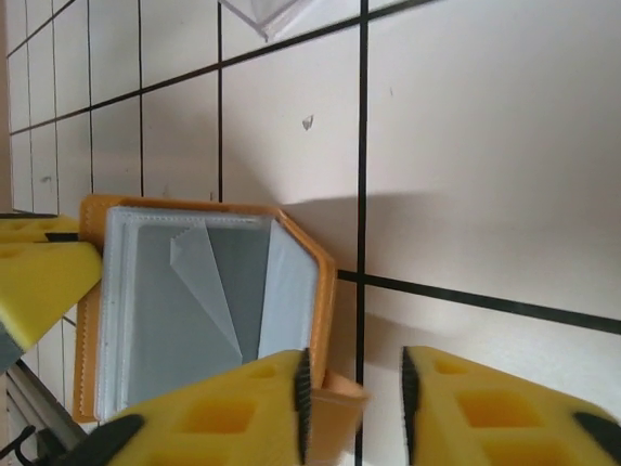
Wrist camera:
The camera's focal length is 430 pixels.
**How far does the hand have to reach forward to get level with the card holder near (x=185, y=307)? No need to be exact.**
~8 cm

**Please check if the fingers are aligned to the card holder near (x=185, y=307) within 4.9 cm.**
no

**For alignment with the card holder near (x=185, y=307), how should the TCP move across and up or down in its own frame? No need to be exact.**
7 cm to the left / 5 cm down

